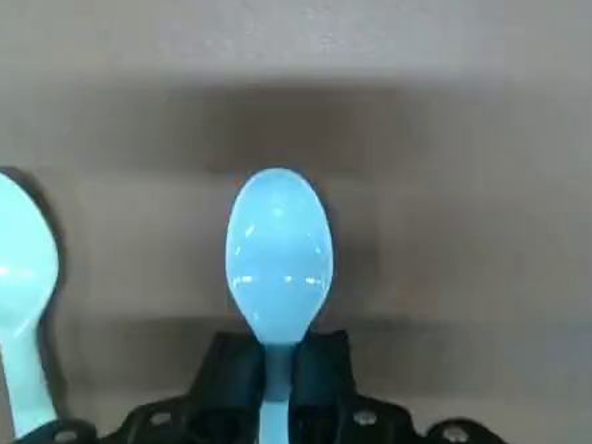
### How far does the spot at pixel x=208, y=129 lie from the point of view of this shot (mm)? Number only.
161

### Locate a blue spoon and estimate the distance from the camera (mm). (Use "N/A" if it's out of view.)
x=279, y=255, 149 mm

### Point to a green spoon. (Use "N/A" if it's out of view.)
x=6, y=263

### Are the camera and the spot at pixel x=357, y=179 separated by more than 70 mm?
Yes.

